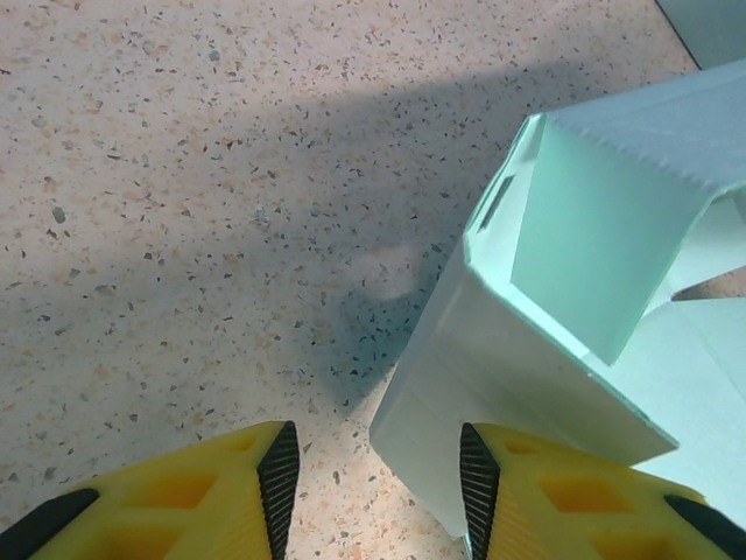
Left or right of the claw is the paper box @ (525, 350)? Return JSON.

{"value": "right"}

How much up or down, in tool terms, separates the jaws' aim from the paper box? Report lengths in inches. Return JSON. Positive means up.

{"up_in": 1.0}

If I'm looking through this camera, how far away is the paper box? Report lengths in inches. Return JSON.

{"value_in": 3.1}

